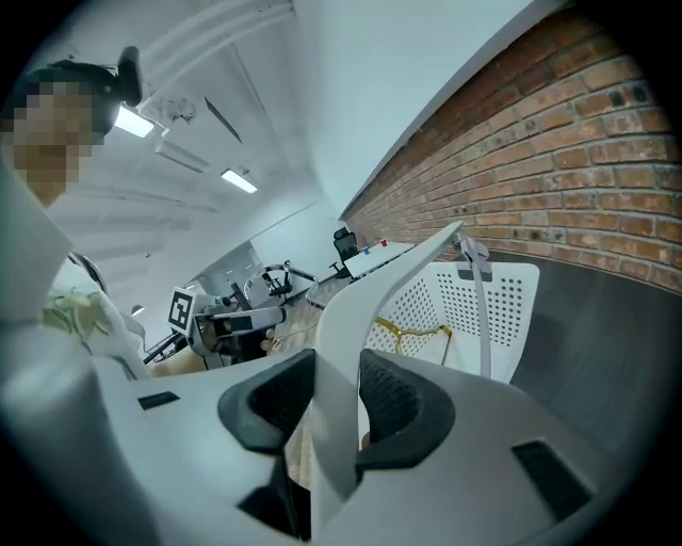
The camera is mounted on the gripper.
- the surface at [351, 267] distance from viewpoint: 1.69 m.
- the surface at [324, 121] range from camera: 1.28 m.
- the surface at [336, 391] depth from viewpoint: 0.09 m.
